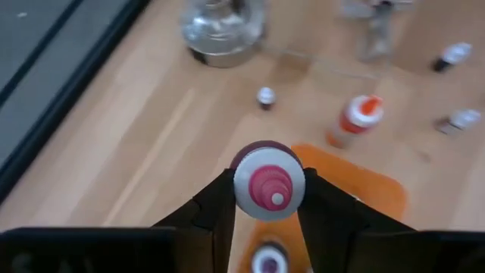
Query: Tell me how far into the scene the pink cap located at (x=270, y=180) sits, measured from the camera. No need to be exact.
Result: approximately 9 centimetres
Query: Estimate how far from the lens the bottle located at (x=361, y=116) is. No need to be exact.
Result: approximately 24 centimetres
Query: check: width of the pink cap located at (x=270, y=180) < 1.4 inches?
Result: yes
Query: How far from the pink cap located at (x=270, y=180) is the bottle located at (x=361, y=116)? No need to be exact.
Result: approximately 19 centimetres
